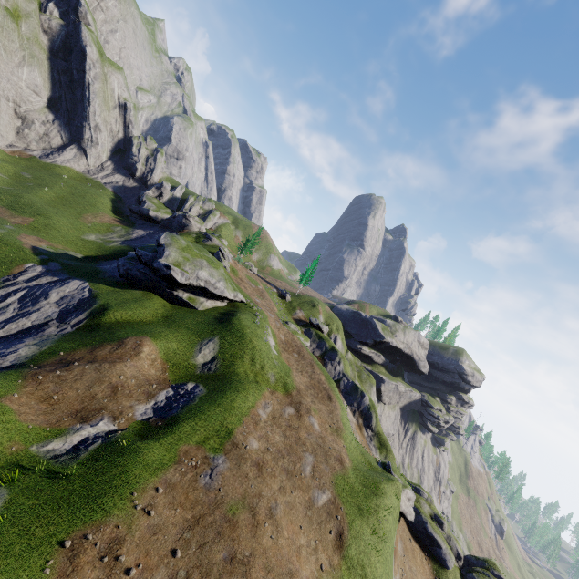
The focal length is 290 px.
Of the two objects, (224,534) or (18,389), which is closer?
(224,534)

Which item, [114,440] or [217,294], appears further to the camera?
[217,294]

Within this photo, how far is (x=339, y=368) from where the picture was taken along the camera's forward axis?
48.0m

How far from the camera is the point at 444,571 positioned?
101ft

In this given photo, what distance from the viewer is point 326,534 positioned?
18682 millimetres

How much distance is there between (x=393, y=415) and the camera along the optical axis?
2688 inches

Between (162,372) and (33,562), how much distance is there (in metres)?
15.0

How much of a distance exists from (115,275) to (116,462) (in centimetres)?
2720

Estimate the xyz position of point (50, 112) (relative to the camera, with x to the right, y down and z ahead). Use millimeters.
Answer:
(-52983, -39236, 64681)

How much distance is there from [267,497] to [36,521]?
1147 centimetres

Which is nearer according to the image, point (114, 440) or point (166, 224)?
point (114, 440)

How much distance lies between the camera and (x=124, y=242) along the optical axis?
52115 millimetres

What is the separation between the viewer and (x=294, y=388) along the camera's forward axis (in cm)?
3130

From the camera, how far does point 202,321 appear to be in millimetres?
32863

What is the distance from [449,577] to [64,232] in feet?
221

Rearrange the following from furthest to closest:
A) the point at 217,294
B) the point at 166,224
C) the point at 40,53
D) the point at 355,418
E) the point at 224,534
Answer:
the point at 40,53 > the point at 166,224 > the point at 355,418 > the point at 217,294 > the point at 224,534

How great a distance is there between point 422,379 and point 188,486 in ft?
252

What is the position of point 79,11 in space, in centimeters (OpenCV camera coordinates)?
(-4840, -6418, 6725)

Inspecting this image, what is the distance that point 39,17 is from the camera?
211ft

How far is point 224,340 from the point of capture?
30847mm

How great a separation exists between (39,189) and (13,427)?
176ft

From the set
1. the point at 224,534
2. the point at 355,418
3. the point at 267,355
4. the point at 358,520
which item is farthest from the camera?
the point at 355,418

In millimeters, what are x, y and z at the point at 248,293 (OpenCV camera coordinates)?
(-6664, 577, 47291)
